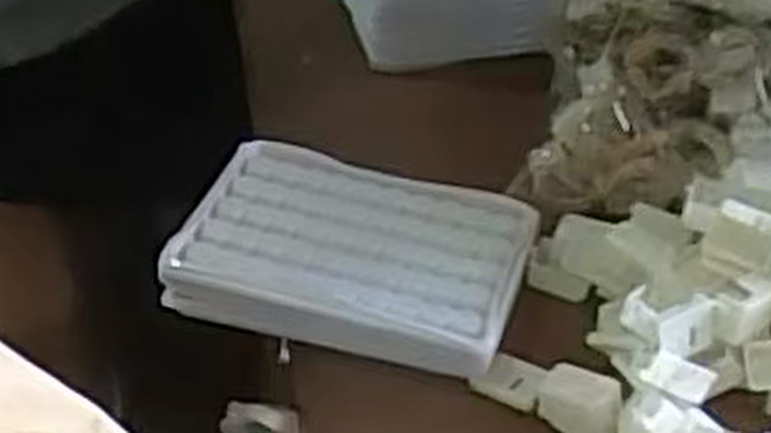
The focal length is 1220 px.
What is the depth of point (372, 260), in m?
0.474
